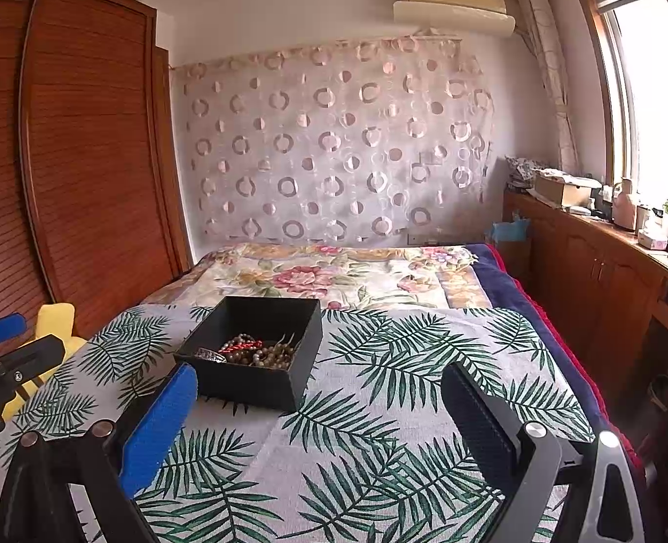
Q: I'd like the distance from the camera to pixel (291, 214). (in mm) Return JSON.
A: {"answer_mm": 2184}
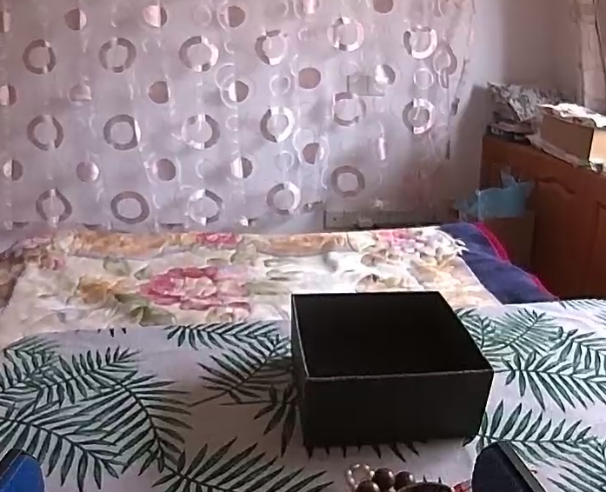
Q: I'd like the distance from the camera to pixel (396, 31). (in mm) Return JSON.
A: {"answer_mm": 2144}
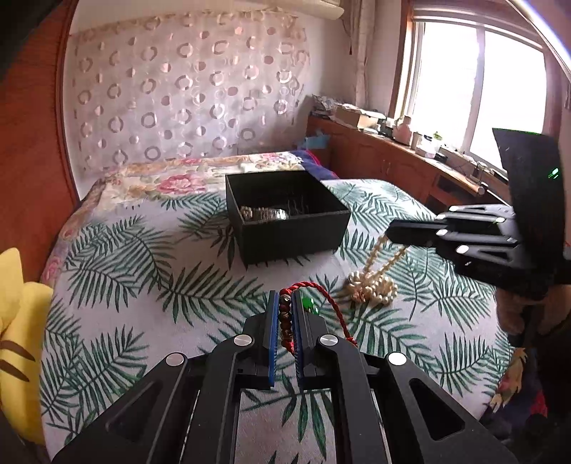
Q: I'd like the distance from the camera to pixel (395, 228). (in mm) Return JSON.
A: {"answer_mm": 164}
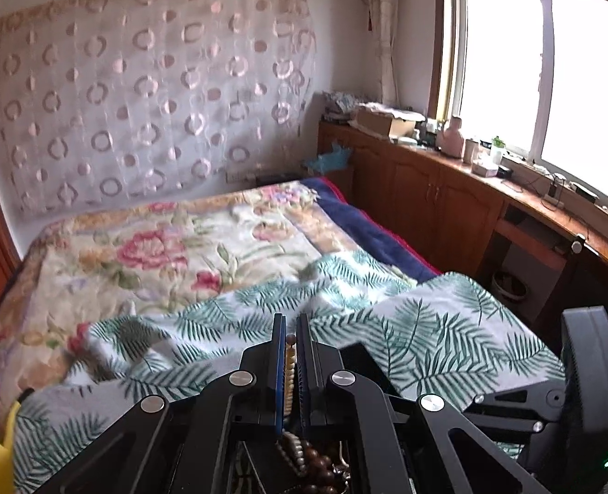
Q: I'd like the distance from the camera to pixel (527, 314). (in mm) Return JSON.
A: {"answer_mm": 1278}
